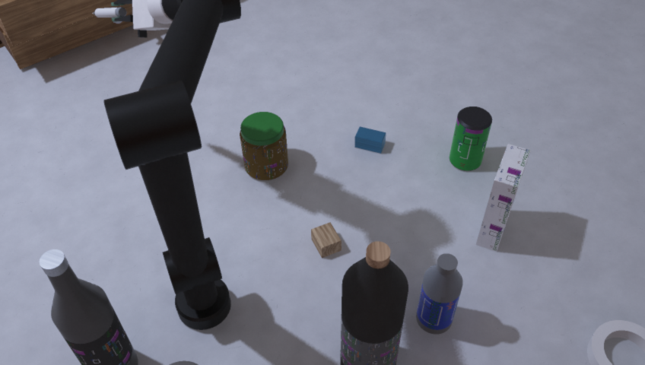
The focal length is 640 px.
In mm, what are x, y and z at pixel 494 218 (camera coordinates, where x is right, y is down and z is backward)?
(297, 62, -1098)

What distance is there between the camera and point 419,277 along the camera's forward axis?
1.125 metres

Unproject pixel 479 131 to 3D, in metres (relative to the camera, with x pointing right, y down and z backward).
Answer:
(0.296, -0.097, -1.201)

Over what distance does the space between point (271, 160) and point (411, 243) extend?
312mm

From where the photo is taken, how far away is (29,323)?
107.3 cm

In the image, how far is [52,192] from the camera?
49.84 inches

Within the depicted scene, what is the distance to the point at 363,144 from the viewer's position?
132.1 centimetres

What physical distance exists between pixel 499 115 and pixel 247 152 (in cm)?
56.5

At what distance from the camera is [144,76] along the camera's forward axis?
1499 millimetres

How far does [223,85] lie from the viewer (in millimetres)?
1474

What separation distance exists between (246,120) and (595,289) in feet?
2.302

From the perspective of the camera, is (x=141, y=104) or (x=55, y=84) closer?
(x=141, y=104)

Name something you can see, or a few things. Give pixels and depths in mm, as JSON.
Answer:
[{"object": "box", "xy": [502, 196], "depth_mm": 1053}]

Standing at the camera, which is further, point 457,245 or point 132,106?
point 457,245

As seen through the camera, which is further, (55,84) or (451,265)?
(55,84)

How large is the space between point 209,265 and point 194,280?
0.033 m

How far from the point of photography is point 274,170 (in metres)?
1.258

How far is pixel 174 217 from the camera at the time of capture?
2.485 ft
